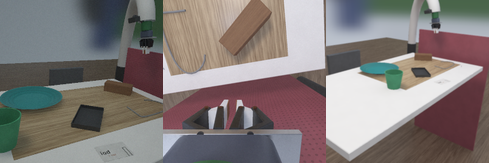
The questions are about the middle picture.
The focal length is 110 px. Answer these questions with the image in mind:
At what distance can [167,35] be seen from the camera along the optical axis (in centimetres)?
32.5

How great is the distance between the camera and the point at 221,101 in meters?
0.472

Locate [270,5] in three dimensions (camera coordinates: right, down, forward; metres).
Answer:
(0.064, -0.192, 0.282)

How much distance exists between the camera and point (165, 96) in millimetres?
1278

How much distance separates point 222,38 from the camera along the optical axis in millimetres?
270

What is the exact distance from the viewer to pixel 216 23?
30.4 centimetres

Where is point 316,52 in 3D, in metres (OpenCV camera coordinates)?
(0.190, -0.076, 0.299)

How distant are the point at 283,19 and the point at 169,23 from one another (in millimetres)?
319

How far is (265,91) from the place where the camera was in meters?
0.493

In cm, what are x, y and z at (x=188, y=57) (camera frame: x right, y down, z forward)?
(-17.2, -7.4, 33.5)

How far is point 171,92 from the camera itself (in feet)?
1.219

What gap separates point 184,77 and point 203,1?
0.229m

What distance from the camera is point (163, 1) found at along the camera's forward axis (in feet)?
0.992

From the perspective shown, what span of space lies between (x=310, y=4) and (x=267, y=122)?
31.8 cm

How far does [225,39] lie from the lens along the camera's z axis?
10.61 inches
